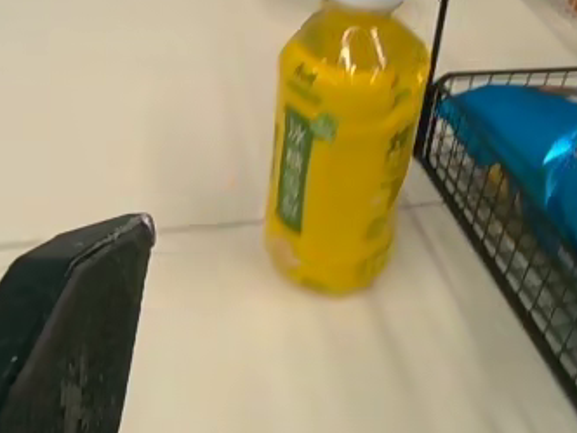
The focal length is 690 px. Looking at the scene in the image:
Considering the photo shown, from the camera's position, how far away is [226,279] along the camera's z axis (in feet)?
1.07

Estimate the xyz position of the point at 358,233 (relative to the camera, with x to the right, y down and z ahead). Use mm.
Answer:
(31, 7, 301)

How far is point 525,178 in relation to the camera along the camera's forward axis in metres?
0.31

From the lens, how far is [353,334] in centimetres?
30.5

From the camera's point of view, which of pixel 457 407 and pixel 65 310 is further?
pixel 457 407

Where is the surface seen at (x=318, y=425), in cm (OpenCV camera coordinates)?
(1.2, 8.1, 27.1)

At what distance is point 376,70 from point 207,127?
184 millimetres

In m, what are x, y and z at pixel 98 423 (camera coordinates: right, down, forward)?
(-0.022, 0.024, 0.082)

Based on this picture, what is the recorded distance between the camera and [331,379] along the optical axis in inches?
11.30

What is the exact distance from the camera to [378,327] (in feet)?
1.01

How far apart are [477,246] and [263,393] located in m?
0.14

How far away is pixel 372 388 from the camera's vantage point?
0.28 metres

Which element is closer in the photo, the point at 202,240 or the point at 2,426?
the point at 2,426

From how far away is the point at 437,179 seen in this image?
15.21 inches

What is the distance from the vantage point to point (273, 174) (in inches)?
11.84

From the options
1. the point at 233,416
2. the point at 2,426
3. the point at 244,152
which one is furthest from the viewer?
the point at 244,152

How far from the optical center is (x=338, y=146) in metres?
0.27

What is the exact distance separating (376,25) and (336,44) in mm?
17

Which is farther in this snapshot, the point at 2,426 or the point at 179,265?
the point at 179,265

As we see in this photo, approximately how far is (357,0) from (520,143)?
118 millimetres

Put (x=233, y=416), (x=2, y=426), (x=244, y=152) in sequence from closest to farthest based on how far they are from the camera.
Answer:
(x=2, y=426), (x=233, y=416), (x=244, y=152)

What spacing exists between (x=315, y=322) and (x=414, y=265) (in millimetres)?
64

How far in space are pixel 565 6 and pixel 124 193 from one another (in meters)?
0.45
